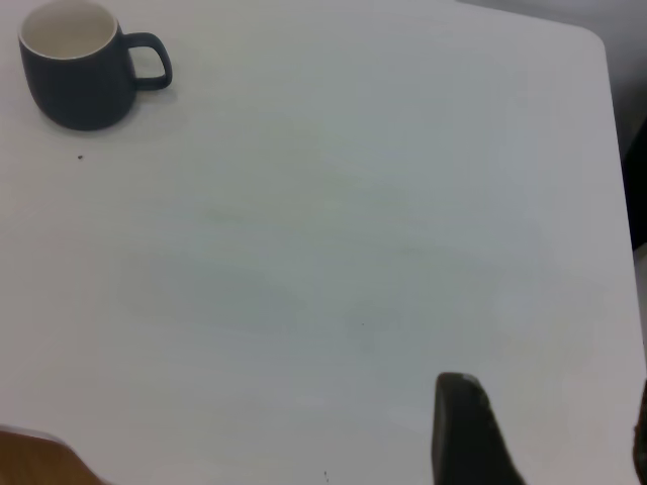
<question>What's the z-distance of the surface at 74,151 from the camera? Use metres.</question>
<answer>0.552 m</answer>
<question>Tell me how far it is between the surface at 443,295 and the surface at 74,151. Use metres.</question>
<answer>0.348 m</answer>
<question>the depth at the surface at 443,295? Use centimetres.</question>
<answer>51.5 cm</answer>
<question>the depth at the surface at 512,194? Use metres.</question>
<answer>0.576 m</answer>
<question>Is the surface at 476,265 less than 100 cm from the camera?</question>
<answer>yes</answer>
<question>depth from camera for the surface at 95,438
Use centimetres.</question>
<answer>43.3 cm</answer>
